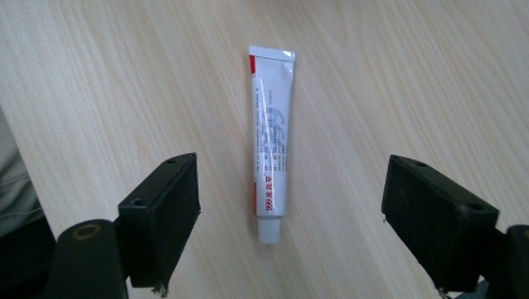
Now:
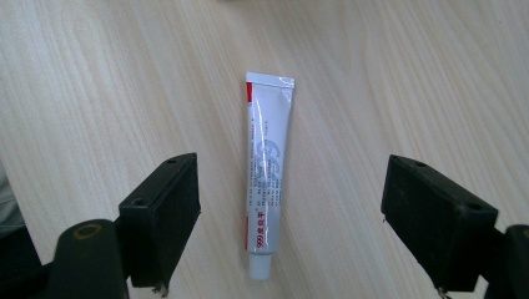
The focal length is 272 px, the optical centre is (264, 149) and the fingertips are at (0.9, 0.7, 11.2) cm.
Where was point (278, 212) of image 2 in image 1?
[285, 178]
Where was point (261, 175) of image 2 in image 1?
[267, 141]
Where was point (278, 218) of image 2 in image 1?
[285, 184]
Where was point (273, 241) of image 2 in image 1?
[281, 205]
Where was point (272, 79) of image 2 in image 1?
[274, 52]
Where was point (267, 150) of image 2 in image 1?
[272, 117]
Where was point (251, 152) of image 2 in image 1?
[256, 120]
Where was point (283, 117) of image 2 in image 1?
[286, 88]
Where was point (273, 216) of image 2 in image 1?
[280, 180]
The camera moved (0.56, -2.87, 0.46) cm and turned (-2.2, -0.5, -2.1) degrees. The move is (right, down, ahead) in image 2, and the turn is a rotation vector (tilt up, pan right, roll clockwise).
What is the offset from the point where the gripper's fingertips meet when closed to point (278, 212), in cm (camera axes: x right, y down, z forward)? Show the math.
Match in image 1: (285, 178)
Lens distortion: small
Corrected for the turn = (285, 178) rotated by (2.2, 0.5, 2.1) degrees = (286, 168)
Disparity in y = 168 - 212 = -44 px
Pixels from centre = 168 - 149 = 19 px
Depth = (focal length · move down - pixels from centre · move ahead) / disparity = (272 · (-2.87) - 19 · 0.46) / (-44) = (-780.64 - 8.74) / (-44) = -789.38 / (-44) = 17.9 cm
Right of the camera = (x - centre x) · depth / focal length = (278 - 264) · 17.9 / 272 = 0.9 cm
Down from the camera = (y - centre y) · depth / focal length = (212 - 149) · 17.9 / 272 = 4.1 cm
From the fingertips = (right, down, depth) - fingertips = (0.9, 4.1, 17.9) - (0.9, 0.7, 11.2) = (0.0, 3.4, 6.7) cm
Between the fingers? no
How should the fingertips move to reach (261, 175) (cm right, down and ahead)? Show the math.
Match in image 1: (267, 141)
Lens distortion: small
Corrected for the turn = (267, 141) rotated by (2.2, 0.5, 2.1) degrees = (270, 131)
Disparity in y = 131 - 175 = -44 px
Pixels from centre = 131 - 149 = -18 px
Depth = (focal length · move down - pixels from centre · move ahead) / disparity = (272 · (-2.87) - (-18) · 0.46) / (-44) = (-780.64 - (-8.28)) / (-44) = -772.36 / (-44) = 17.6 cm
Right of the camera = (x - centre x) · depth / focal length = (261 - 264) · 17.6 / 272 = -0.2 cm
Down from the camera = (y - centre y) · depth / focal length = (175 - 149) · 17.6 / 272 = 1.7 cm
From the fingertips = (right, down, depth) - fingertips = (-0.2, 1.7, 17.6) - (0.9, 0.7, 11.2) = (-1.1, 1.0, 6.4) cm
Between the fingers? no
